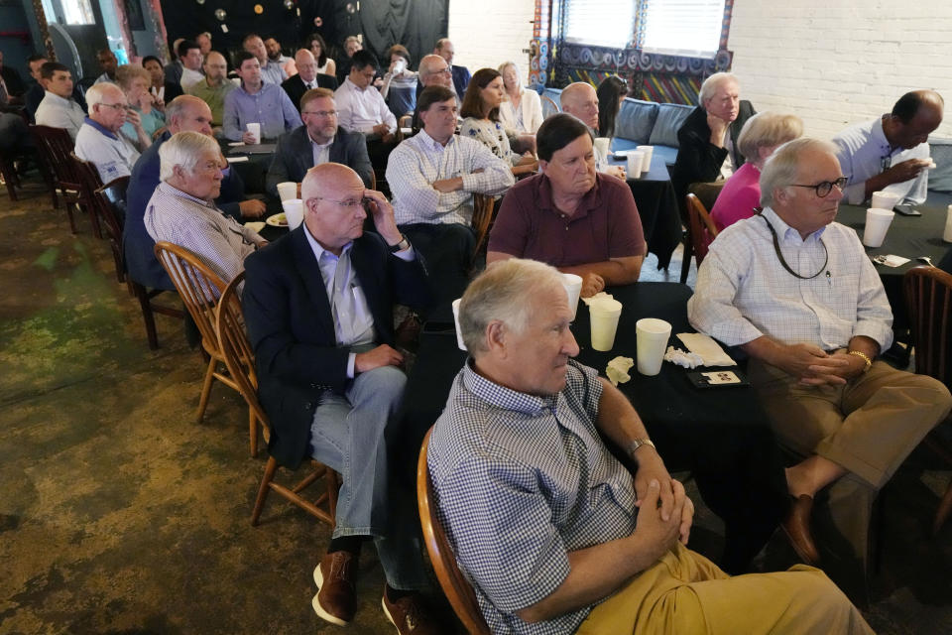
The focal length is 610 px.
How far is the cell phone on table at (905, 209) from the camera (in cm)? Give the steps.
Edges: (893, 209), (920, 210)
Real span ≈ 13.5 cm
Apparent span = √((920 - 893)² + (210 - 209)²) = 27 px
Distance = focal length · real span / apparent span = 610 · 13.5 / 27 = 305.0 cm
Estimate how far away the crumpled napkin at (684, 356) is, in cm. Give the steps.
Edges: (665, 353), (703, 365)
Real span ≈ 10.5 cm
Apparent span = √((703 - 665)² + (365 - 353)²) = 40 px
Distance = focal length · real span / apparent span = 610 · 10.5 / 40 = 160.1 cm
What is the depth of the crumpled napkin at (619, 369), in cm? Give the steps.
Edges: (617, 356), (617, 385)
Real span ≈ 7.5 cm
Apparent span = 385 - 356 = 29 px
Distance = focal length · real span / apparent span = 610 · 7.5 / 29 = 157.8 cm
